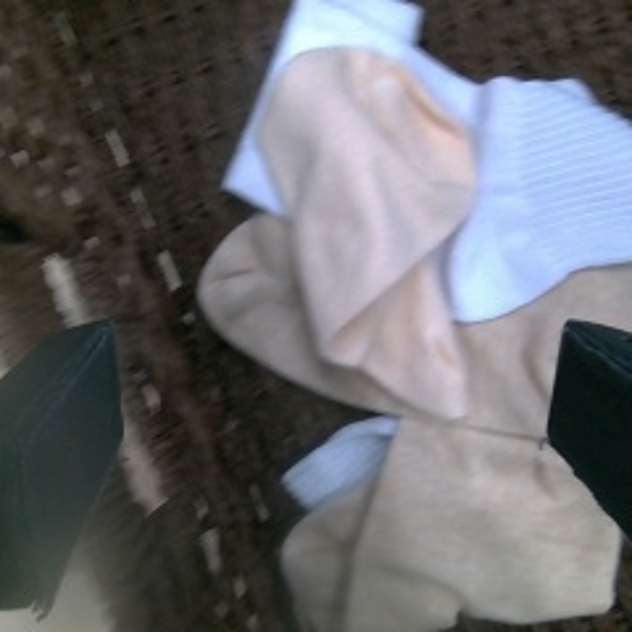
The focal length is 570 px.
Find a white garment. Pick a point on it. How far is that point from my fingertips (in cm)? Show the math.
Where the fingertips would meet: pixel (328, 348), depth ≈ 11.2 cm
White garment: pixel (593, 201), depth ≈ 19.2 cm
Forward = object depth − fingertip depth = 19.2 − 11.2 = 8.0 cm
Right of the fingertips ≈ 9.6 cm
Down from the fingertips ≈ -4.5 cm
Distance = √(forward² + right² + down²) = √(8.0² + 9.6² + (-4.5)²) = 13.3 cm
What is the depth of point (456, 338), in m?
0.20
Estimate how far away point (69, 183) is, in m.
0.17
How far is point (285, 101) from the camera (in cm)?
18.8
